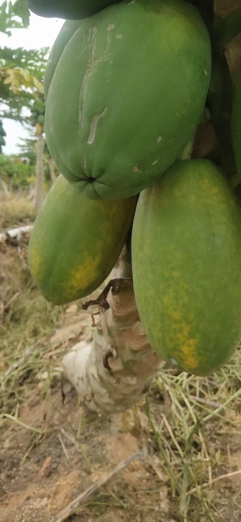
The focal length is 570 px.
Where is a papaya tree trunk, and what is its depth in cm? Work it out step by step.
Position in the image: (114, 352)
Edges: (104, 412), (125, 253)
Size in pixels = √((125 - 104)² + (412 - 253)²) = 160 px
True size ≈ 35.8 cm
Distance from the camera = focal length · true size / size in pixels = 570 · 35.8 / 160 = 127.5 cm
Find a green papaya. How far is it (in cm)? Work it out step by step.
Position in the image: (76, 242)
Edges: (47, 300), (99, 200)
Size in pixels = √((99 - 47)² + (300 - 200)²) = 113 px
True size ≈ 17.5 cm
Distance from the camera = focal length · true size / size in pixels = 570 · 17.5 / 113 = 88.3 cm
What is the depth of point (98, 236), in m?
0.881
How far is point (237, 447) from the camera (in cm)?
164.4
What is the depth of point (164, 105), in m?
0.657
